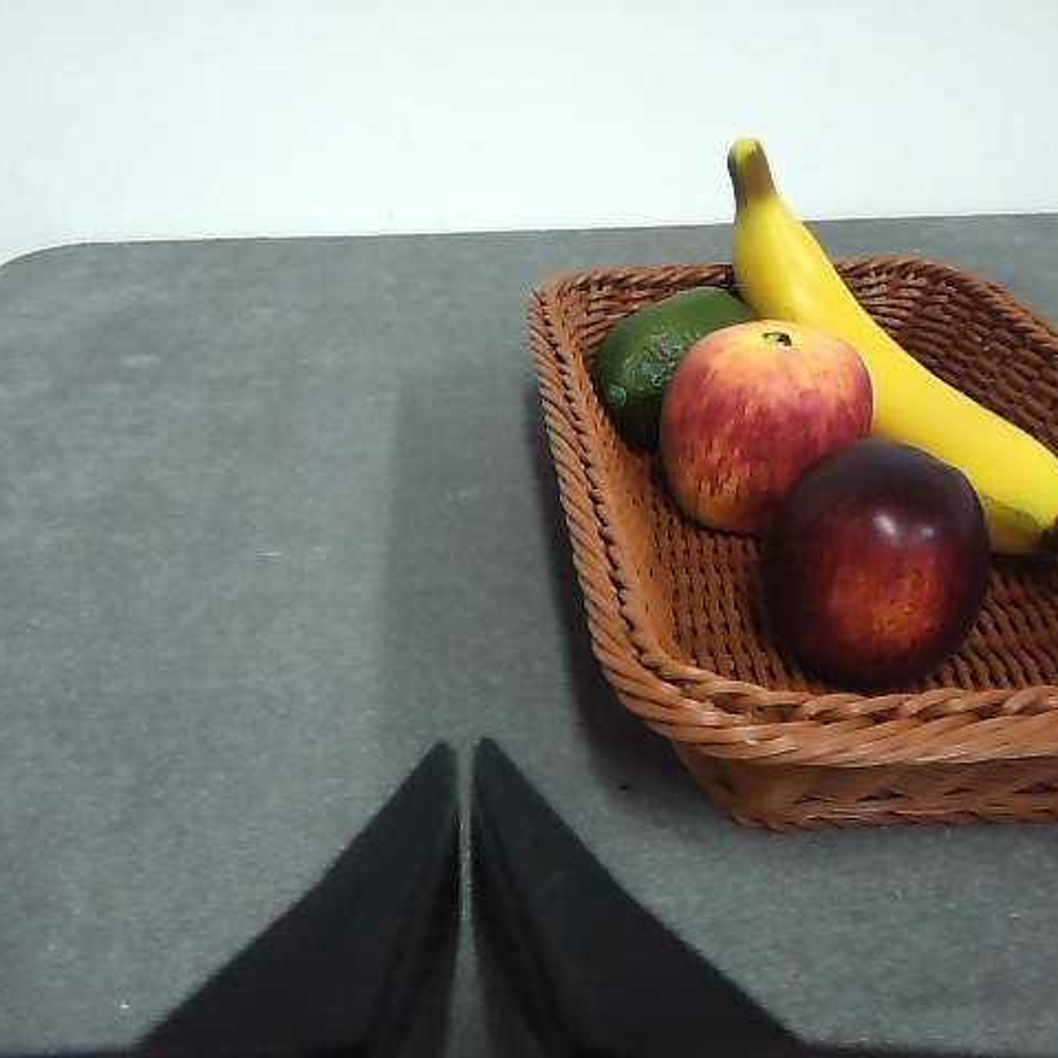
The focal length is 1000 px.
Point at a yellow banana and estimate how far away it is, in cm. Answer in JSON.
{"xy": [891, 375], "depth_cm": 36.7}
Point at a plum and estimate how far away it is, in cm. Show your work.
Pixel: (873, 563)
Edges: (818, 675), (933, 459)
Apparent size = sqrt((933 - 818)^2 + (675 - 459)^2) = 245 px
Physical size ≈ 6.8 cm
Distance = focal length * physical size / apparent size = 1000 * 6.8 / 245 = 27.8 cm
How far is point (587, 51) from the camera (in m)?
0.655
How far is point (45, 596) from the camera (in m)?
0.354
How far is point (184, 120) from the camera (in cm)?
66.2
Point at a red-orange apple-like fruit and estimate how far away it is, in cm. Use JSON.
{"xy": [759, 422], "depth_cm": 32.3}
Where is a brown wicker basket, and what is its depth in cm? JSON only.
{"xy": [781, 730], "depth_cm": 21.2}
